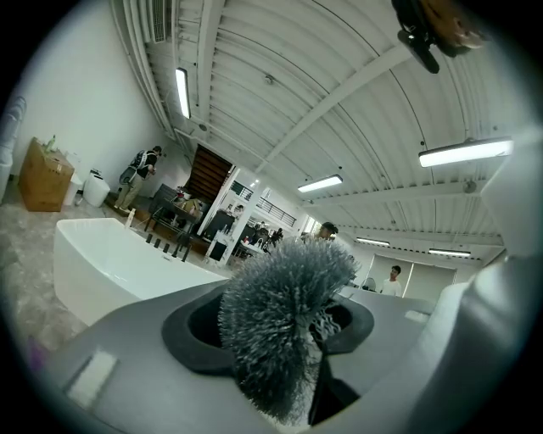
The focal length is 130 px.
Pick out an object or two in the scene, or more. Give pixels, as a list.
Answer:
- bristles [284, 314]

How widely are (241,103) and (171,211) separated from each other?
290.5 centimetres

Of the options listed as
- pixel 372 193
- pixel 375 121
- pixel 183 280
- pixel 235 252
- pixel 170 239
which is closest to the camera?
pixel 183 280

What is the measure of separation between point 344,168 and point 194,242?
4016 mm

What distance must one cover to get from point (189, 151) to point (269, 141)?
140.36 inches

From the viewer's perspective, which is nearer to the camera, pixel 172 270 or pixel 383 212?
pixel 172 270

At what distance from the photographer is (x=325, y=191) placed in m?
3.318

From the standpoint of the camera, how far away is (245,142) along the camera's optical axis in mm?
2850

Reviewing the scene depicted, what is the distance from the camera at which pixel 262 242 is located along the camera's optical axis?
4145mm

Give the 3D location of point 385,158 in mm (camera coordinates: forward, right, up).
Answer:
(1504, 1788, 930)

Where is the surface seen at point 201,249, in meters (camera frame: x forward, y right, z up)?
(3.236, -1.941, -0.904)

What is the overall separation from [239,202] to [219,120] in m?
2.985

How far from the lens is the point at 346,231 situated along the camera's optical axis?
4455mm

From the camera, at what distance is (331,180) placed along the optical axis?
7.221 feet

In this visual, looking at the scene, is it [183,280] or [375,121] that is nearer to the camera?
[183,280]

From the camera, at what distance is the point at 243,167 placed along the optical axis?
11.946ft

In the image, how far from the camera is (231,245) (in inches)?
123.67

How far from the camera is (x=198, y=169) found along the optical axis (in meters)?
4.248
